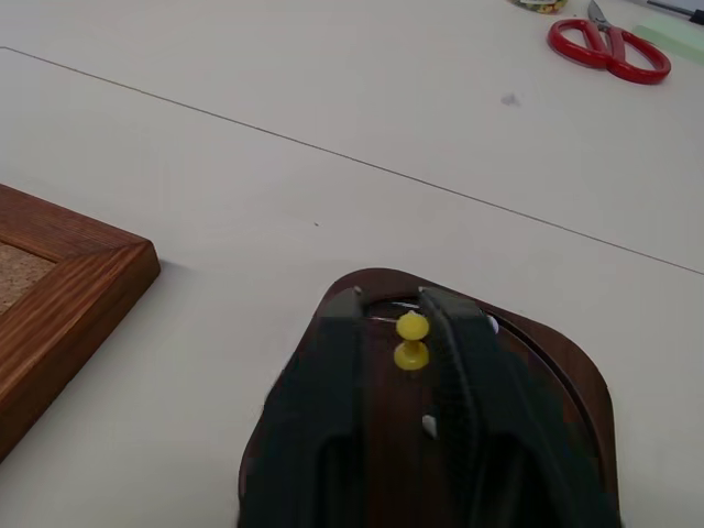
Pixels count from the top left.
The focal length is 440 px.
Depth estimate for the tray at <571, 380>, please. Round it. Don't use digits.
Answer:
Fourteen centimetres.
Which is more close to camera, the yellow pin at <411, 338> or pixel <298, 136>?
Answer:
The yellow pin at <411, 338>.
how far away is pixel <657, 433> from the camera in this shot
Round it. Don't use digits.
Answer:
Fourteen centimetres.
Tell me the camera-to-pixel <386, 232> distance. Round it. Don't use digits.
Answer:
Eighteen centimetres.
